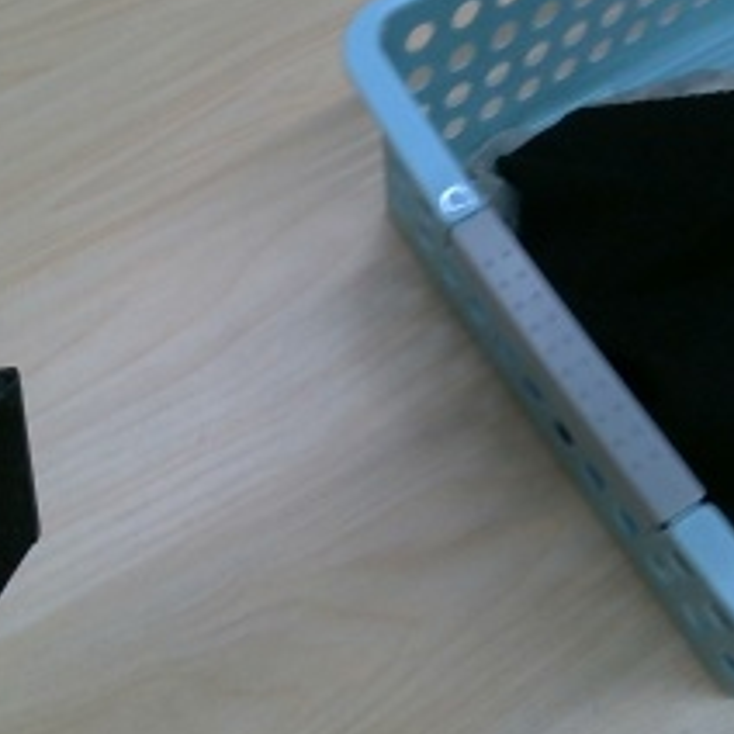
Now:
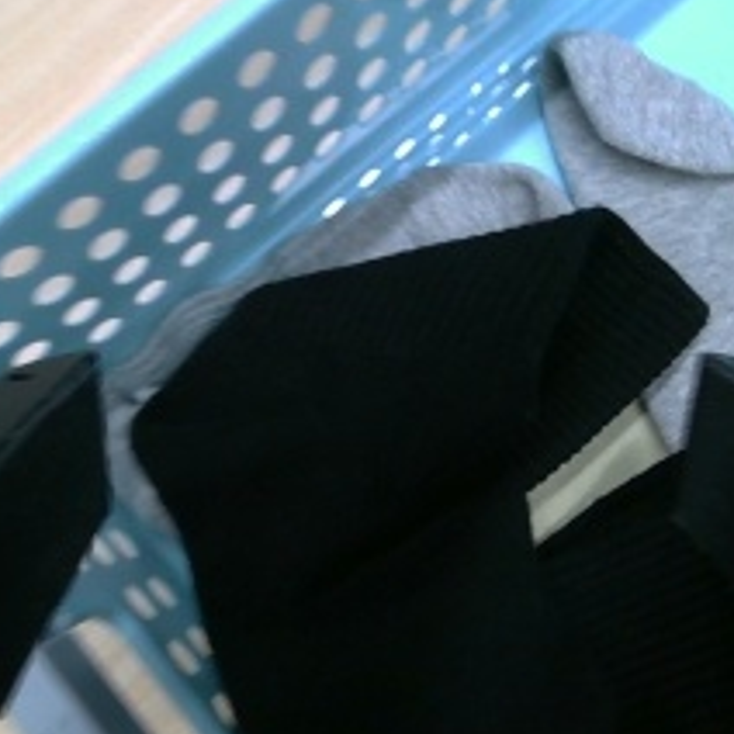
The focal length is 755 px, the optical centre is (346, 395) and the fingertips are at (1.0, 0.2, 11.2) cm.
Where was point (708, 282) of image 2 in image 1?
out of view
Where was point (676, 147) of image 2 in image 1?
out of view
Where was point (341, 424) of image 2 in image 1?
[657, 181]
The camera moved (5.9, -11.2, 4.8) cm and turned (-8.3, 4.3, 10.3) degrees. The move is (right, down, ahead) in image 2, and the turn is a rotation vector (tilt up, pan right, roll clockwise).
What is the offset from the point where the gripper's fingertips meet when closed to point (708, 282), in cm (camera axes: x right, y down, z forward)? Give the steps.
In image 1: out of view, so can't triangulate
Depth ≈ 19.4 cm
Right of the camera = (x - centre x) · depth / focal length = (708 - 346) · 19.4 / 755 = 9.3 cm
Down from the camera = (y - centre y) · depth / focal length = (282 - 395) · 19.4 / 755 = -2.9 cm
Offset = (right, down, depth) - fingertips = (9.3, -2.9, 19.4) - (1.0, 0.2, 11.2) = (8.3, -3.1, 8.2) cm
If I closed now, would that point be between the fingertips? no
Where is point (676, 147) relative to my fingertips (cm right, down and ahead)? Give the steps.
In image 1: out of view, so can't triangulate
Depth ≈ 20.2 cm
Right of the camera = (x - centre x) · depth / focal length = (676 - 346) · 20.2 / 755 = 8.8 cm
Down from the camera = (y - centre y) · depth / focal length = (147 - 395) · 20.2 / 755 = -6.6 cm
Offset = (right, down, depth) - fingertips = (8.8, -6.6, 20.2) - (1.0, 0.2, 11.2) = (7.8, -6.8, 9.0) cm
If I closed now, would that point be between the fingertips? no
